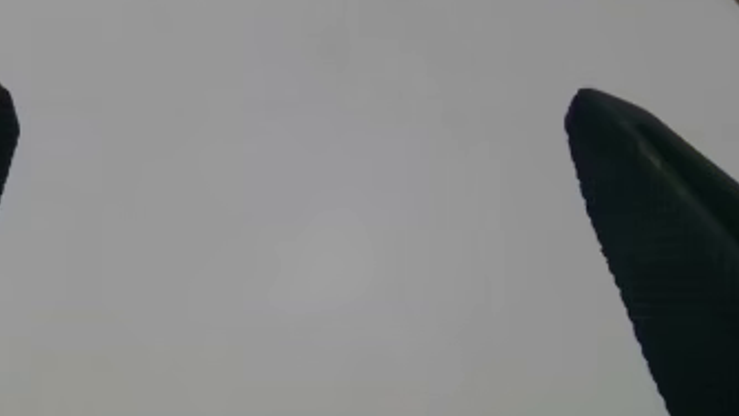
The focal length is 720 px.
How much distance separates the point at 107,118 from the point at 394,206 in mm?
134

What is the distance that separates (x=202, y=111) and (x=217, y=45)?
1.99 inches

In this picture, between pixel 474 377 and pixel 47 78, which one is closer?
pixel 474 377

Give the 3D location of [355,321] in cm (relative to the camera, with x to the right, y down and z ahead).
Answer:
(-0.6, 4.1, 26.9)

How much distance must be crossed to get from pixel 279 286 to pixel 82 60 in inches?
6.24

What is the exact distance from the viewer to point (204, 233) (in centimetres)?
28.0

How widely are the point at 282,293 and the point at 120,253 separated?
0.064 metres

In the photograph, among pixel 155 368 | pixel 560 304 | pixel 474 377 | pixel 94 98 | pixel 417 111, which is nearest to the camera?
pixel 155 368

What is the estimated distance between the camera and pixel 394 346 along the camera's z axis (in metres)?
0.266

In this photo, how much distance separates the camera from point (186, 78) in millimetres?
338

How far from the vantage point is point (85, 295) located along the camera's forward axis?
0.827 ft

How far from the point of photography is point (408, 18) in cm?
40.0

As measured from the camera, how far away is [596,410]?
0.268 meters

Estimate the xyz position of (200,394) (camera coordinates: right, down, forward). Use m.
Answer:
(-0.057, 0.062, 0.239)

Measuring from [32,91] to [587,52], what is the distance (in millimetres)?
289

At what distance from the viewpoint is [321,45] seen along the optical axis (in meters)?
0.371

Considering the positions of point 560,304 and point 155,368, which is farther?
point 560,304

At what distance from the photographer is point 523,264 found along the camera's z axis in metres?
0.302

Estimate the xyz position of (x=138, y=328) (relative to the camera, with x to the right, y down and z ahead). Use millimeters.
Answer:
(-82, 43, 249)

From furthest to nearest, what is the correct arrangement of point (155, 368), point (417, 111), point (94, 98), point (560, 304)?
point (417, 111) → point (94, 98) → point (560, 304) → point (155, 368)

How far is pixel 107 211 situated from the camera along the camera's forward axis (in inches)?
10.94

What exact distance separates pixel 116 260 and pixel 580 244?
0.612 ft

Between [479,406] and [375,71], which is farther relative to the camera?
[375,71]
